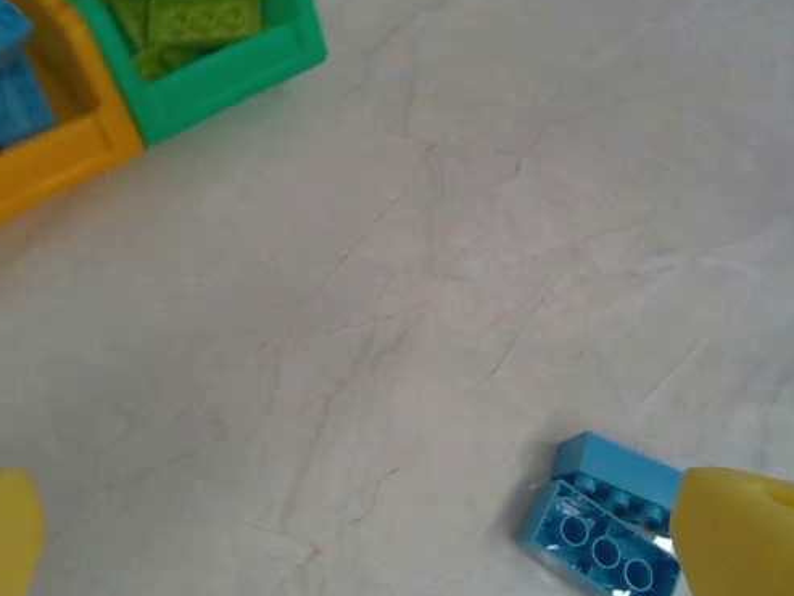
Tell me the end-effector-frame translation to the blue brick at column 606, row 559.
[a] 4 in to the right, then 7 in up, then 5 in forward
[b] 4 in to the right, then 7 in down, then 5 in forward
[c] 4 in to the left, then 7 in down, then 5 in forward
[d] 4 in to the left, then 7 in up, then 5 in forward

b

